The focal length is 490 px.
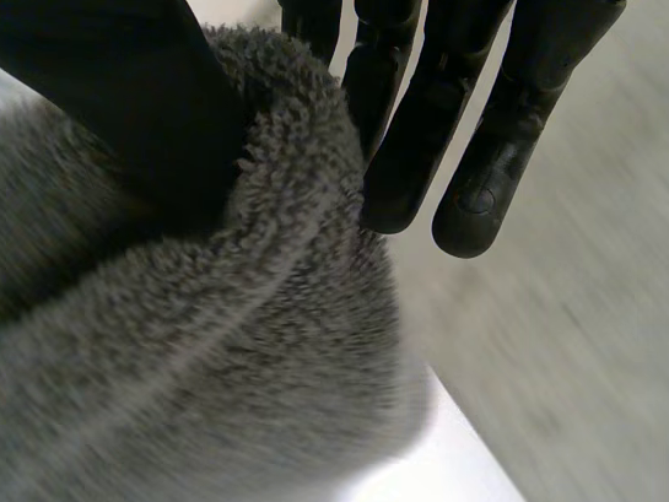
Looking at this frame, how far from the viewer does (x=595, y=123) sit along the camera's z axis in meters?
0.56

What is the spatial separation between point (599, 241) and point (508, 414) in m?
0.22

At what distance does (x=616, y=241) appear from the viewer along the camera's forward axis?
533 mm

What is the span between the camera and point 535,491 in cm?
53.9

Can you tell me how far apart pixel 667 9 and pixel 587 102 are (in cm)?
12.2

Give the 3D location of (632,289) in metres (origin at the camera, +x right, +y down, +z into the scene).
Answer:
(0.315, 0.040, 0.520)

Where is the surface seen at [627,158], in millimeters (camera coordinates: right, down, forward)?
(321, -101, 537)

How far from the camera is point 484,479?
461mm

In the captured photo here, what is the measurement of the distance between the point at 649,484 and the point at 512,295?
22.5cm

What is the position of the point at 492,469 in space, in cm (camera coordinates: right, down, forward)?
(15.9, 22.0, 49.3)

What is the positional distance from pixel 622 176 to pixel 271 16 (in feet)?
2.02

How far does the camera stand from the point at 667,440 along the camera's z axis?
49.2cm

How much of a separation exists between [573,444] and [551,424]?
2.8 cm

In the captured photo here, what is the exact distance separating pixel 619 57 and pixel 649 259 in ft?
0.76

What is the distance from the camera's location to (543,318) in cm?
55.8

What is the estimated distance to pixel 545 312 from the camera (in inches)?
21.93

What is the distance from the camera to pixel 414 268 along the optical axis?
25.12 inches

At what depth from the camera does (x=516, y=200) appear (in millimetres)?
587
